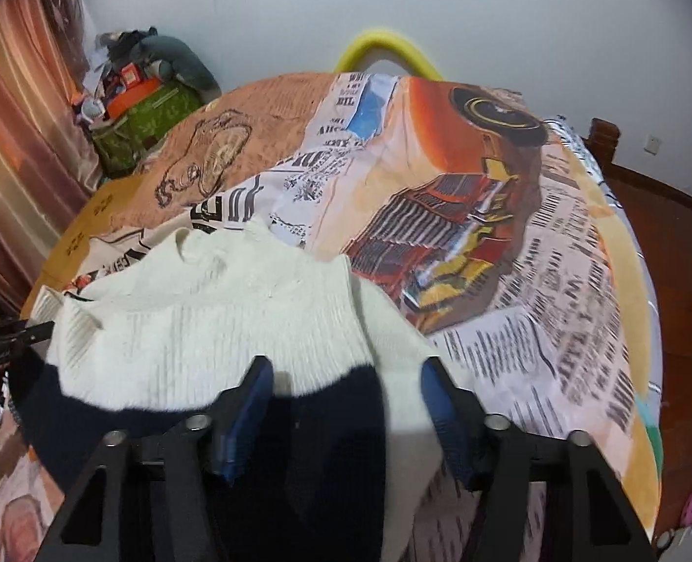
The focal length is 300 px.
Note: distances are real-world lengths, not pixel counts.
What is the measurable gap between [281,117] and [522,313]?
45.5 centimetres

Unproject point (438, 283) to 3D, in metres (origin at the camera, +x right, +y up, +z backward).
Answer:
(0.054, -0.002, -0.172)

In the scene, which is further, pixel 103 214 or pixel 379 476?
pixel 103 214

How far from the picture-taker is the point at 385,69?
1.005 metres

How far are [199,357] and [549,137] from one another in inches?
17.38

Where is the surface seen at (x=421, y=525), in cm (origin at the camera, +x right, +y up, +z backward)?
(3.5, -11.1, -10.1)

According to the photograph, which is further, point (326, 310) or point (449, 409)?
point (326, 310)

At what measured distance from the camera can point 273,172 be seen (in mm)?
289

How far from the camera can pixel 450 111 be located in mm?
357

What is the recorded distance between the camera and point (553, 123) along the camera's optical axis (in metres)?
0.340

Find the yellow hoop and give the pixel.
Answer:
(383,49)

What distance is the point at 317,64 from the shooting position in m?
1.059

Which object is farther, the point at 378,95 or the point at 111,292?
the point at 378,95

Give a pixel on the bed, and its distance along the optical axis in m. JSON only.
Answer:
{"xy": [525, 259], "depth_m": 0.193}

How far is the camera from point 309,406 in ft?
0.405

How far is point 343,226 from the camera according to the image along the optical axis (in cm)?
21.4

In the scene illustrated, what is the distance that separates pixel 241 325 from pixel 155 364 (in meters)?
0.056

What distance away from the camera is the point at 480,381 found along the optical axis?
13.7 centimetres

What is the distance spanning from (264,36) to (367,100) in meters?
1.048
